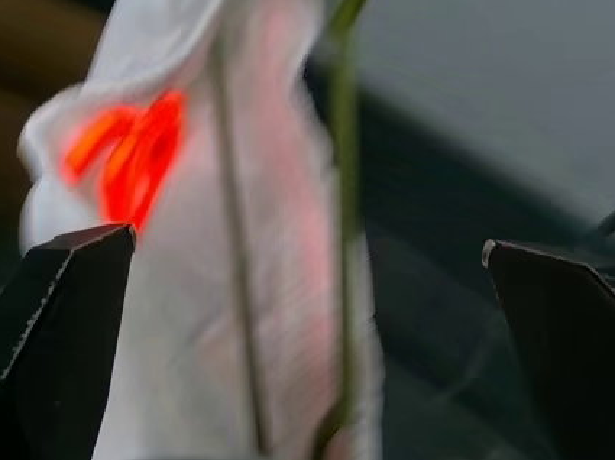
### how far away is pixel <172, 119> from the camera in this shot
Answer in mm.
165 millimeters

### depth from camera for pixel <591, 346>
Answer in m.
0.079 meters

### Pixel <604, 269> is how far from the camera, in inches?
3.1 inches

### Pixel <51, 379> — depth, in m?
0.065 meters

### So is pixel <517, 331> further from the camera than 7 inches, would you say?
no

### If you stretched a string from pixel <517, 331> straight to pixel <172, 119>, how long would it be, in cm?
11.1 centimeters

